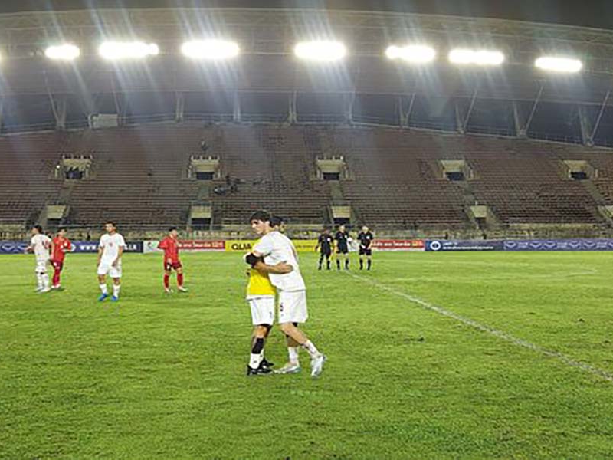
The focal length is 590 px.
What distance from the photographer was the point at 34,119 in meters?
58.5

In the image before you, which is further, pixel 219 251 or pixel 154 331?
pixel 219 251

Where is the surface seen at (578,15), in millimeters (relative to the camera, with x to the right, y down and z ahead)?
(17683, -13902, 38359)

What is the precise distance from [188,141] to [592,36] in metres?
35.4

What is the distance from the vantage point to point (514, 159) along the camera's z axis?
5618cm

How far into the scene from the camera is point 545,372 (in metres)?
7.43

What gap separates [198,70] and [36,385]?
5007 cm

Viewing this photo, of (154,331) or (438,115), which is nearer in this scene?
(154,331)

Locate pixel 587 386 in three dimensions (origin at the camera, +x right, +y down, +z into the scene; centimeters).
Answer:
(320, 179, 674)

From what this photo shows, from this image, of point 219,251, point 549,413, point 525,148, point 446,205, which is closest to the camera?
point 549,413

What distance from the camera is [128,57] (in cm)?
4968

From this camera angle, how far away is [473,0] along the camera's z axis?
37.0 metres

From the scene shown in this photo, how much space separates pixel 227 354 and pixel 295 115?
52985 millimetres

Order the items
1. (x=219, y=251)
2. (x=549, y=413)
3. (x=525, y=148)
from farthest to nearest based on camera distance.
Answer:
(x=525, y=148) → (x=219, y=251) → (x=549, y=413)

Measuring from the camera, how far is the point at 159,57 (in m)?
50.6

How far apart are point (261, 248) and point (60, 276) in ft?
58.7

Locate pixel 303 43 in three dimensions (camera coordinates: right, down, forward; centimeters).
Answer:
(-27, -1471, 4685)

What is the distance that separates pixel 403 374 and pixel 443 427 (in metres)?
1.95

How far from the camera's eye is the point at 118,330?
1070cm

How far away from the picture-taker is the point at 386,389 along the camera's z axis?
21.9 feet

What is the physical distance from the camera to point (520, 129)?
60.2m

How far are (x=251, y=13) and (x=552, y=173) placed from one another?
101 ft

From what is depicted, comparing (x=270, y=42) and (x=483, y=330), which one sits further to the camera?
(x=270, y=42)
